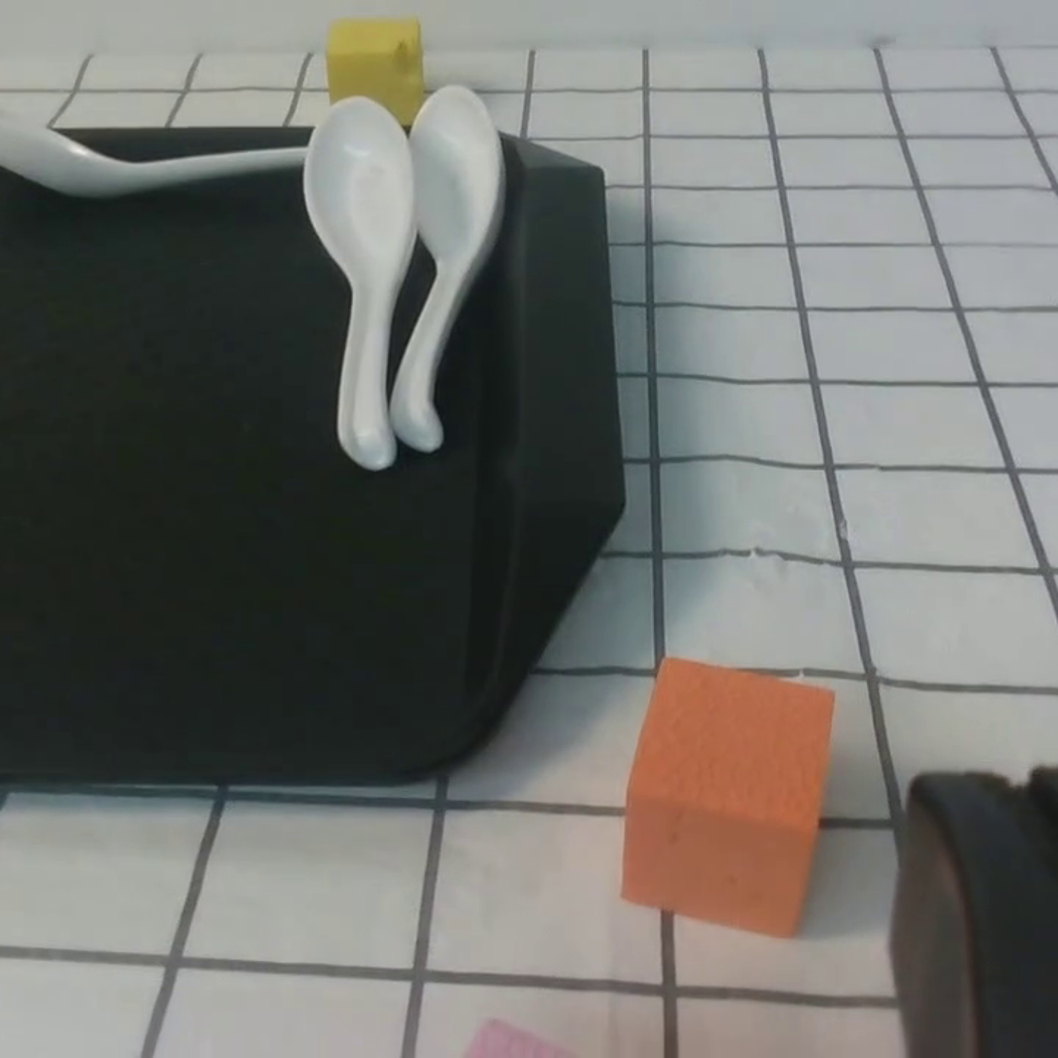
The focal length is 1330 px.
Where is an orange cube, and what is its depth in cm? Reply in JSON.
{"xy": [728, 792], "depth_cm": 23.4}
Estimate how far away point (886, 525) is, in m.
0.338
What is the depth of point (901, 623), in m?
0.312
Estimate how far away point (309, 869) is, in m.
0.270
